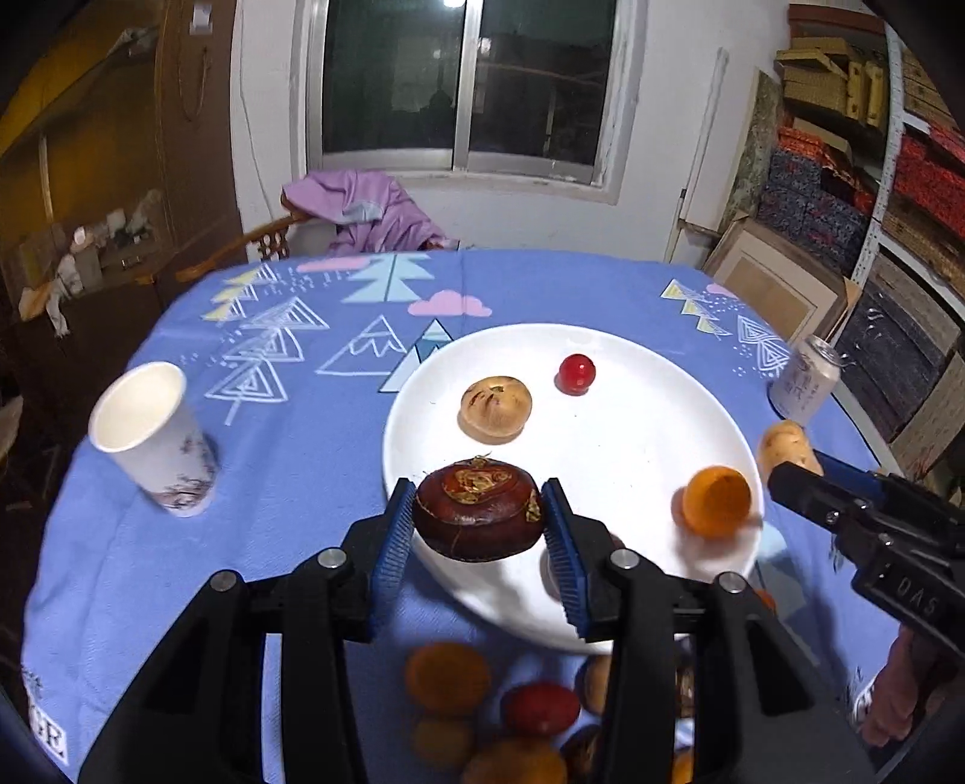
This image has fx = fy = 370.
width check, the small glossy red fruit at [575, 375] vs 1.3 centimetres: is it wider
Yes.

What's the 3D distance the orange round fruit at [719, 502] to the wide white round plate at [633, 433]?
About 9.6 centimetres.

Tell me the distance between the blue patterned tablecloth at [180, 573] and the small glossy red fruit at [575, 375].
About 31.2 centimetres.

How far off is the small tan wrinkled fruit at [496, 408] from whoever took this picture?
About 22.9 centimetres.

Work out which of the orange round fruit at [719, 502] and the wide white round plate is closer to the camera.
The orange round fruit.

